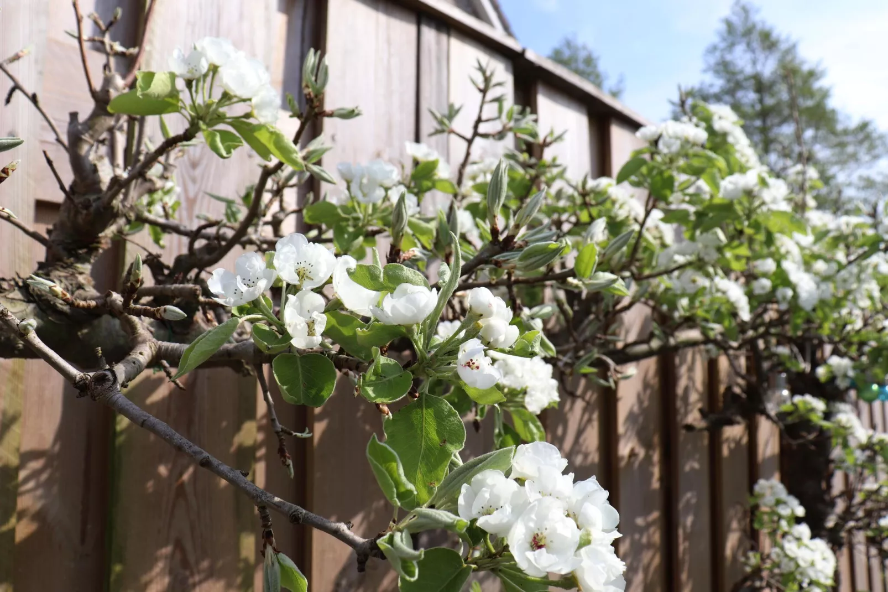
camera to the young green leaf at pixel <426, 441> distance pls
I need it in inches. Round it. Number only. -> 14
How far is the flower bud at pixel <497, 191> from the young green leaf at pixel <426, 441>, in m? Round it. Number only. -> 0.17
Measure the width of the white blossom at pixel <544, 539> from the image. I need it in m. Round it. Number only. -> 0.03
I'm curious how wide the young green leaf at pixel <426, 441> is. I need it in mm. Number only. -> 33
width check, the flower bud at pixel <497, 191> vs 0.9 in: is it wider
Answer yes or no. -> no
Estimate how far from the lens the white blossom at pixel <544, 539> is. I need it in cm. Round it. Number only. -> 32
